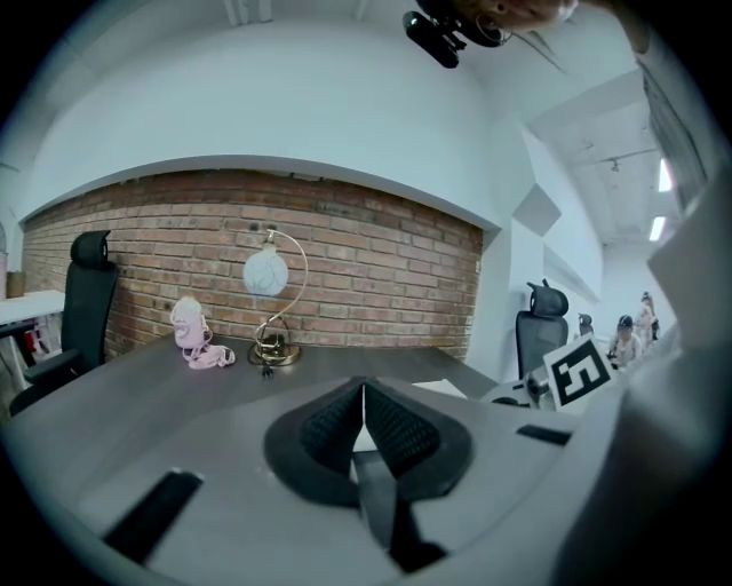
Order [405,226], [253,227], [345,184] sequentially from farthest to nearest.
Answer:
[405,226]
[345,184]
[253,227]

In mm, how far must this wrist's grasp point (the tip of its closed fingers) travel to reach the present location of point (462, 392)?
503

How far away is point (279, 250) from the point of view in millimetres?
613

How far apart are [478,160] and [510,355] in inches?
42.00

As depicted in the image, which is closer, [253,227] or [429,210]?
[253,227]

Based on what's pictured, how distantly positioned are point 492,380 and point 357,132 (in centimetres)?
105.0

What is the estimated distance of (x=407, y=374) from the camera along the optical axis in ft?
1.741

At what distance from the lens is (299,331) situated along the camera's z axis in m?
0.655

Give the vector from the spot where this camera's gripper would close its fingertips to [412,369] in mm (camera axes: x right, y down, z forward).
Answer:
(161, 220, 466)

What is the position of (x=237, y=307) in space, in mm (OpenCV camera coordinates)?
(-499, 56, 583)

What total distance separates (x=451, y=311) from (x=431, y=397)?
2.916 feet

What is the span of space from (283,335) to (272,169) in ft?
2.046

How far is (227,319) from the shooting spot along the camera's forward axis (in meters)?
0.573

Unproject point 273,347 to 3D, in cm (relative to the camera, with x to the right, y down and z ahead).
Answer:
(-29.5, 17.7, 50.7)

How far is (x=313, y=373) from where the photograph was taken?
468 mm

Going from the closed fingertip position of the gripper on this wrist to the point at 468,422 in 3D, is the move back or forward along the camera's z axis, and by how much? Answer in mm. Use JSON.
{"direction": "back", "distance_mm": 63}

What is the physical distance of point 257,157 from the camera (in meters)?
0.444

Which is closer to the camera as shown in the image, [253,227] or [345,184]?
[253,227]

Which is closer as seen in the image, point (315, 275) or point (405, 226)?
point (315, 275)

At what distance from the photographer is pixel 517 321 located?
60.2 centimetres

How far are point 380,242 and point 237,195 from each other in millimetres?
627

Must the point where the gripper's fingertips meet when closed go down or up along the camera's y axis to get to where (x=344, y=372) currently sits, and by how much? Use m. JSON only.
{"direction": "down", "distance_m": 0.193}

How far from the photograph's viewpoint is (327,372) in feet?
1.599

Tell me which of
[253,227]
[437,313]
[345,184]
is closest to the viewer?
[253,227]

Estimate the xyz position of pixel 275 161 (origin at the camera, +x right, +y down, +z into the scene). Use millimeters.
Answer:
(-316, -462, 479)

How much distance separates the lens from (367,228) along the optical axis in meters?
0.698

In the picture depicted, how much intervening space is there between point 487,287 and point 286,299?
3.294 ft
